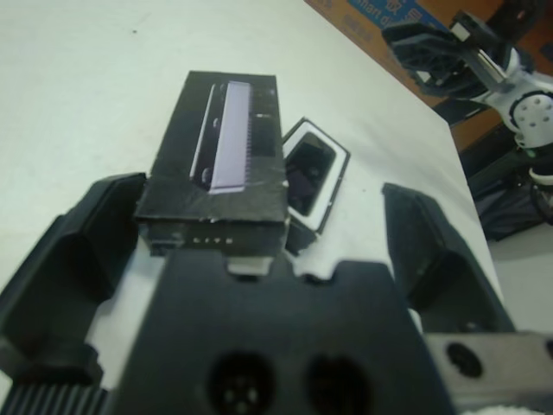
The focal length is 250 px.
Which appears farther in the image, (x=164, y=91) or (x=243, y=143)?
(x=164, y=91)

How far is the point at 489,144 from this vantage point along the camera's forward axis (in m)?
1.274

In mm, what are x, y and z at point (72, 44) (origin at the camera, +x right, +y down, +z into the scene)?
(-118, -103, 156)

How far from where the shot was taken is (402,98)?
1.806 feet

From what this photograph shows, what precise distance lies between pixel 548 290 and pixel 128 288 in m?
1.377

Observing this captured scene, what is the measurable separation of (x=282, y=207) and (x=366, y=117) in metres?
0.322

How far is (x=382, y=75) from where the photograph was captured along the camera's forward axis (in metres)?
0.596

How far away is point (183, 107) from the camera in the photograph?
5.19 inches

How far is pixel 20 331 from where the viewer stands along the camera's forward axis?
5.2cm

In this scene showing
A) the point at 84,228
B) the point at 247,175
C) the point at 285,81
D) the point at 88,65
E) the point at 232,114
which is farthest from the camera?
the point at 285,81

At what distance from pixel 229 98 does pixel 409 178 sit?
0.825 ft

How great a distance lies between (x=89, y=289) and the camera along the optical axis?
0.077m

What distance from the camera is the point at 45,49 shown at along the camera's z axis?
0.143 m

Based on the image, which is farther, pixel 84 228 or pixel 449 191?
pixel 449 191

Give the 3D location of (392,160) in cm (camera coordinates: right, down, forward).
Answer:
(15.8, -5.8, 30.7)

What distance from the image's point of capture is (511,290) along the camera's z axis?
3.274 ft

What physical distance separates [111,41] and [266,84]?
11.9cm

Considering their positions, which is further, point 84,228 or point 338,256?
point 338,256

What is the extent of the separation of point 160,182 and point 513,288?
1.423m

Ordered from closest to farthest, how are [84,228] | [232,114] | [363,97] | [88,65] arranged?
[84,228], [232,114], [88,65], [363,97]

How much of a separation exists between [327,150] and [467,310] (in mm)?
147

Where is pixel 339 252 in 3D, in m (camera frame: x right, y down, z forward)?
(0.050, 0.028, 0.165)

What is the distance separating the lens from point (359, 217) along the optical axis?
7.88 inches
